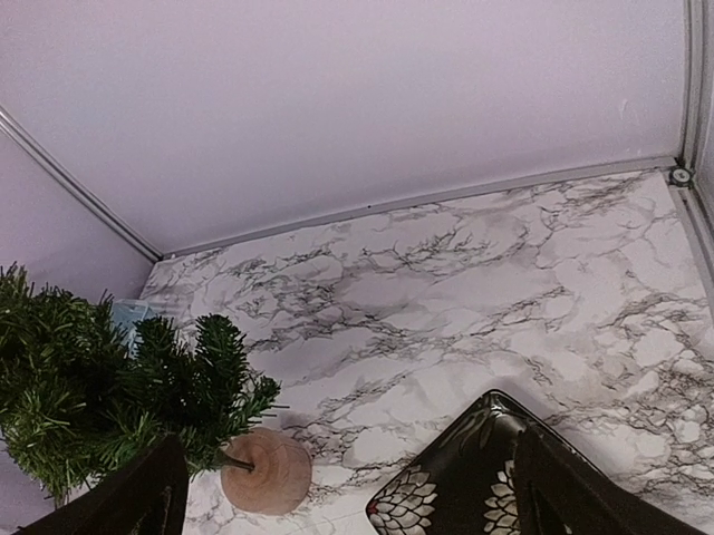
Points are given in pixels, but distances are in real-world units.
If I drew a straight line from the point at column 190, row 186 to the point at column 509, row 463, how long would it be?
28.3 inches
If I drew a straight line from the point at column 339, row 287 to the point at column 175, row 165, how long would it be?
16.0 inches
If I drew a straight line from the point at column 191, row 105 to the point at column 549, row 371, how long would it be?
24.7 inches
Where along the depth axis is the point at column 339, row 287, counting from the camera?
22.7 inches
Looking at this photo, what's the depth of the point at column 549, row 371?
14.1 inches
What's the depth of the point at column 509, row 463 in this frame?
12.5 inches
